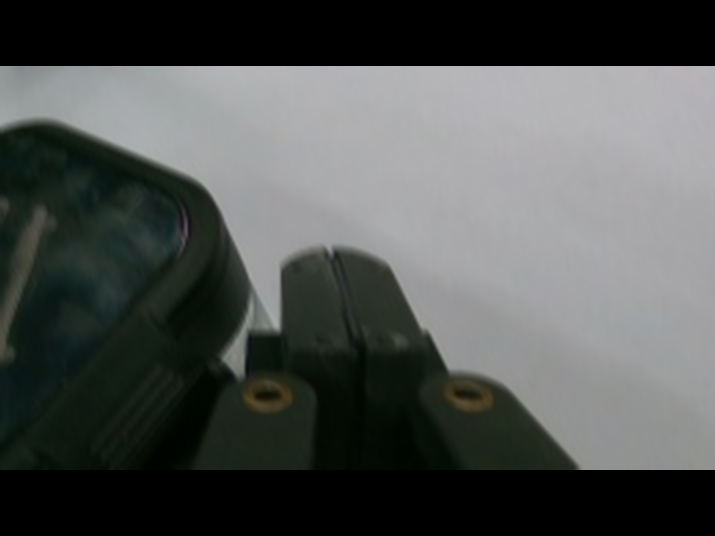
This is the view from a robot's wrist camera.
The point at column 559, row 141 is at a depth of 21.5 cm.
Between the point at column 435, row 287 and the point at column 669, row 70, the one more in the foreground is the point at column 435, row 287.
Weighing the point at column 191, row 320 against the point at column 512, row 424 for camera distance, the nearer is the point at column 512, row 424.
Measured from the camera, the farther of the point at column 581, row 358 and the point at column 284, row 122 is the point at column 284, row 122.
